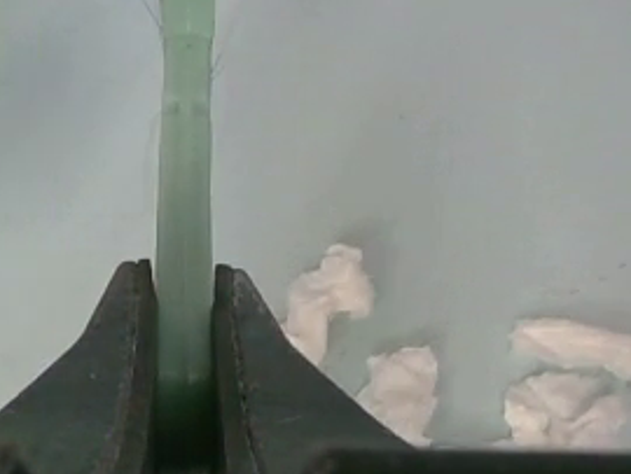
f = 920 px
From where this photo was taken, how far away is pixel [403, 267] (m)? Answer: 0.594 m.
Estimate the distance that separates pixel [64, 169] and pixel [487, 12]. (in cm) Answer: 32.5 cm.
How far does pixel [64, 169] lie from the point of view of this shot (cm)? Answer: 65.8 cm.
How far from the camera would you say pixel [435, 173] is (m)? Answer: 0.617 m.
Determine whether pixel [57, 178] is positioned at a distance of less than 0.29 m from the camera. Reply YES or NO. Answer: NO.
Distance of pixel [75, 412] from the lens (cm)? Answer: 8.7 cm.
